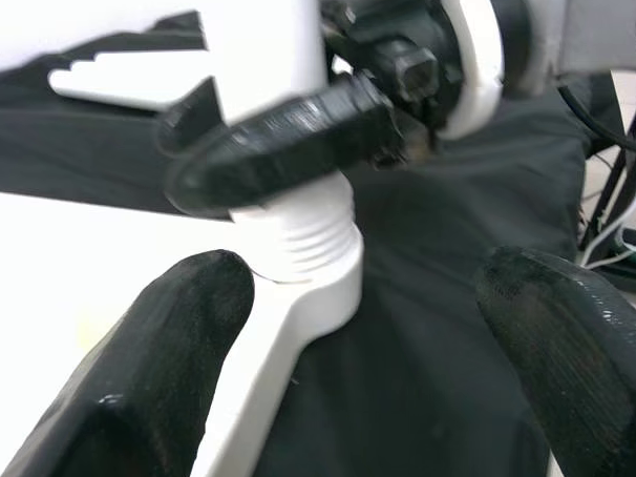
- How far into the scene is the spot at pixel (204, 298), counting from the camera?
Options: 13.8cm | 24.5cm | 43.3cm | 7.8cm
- 7.8cm
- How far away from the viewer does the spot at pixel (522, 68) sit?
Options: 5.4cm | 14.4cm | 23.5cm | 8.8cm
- 14.4cm
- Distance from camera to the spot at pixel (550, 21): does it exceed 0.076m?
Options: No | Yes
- Yes
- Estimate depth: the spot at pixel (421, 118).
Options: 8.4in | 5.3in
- 5.3in
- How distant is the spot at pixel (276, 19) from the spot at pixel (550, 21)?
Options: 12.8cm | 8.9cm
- 8.9cm
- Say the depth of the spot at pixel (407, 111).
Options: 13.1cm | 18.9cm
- 13.1cm
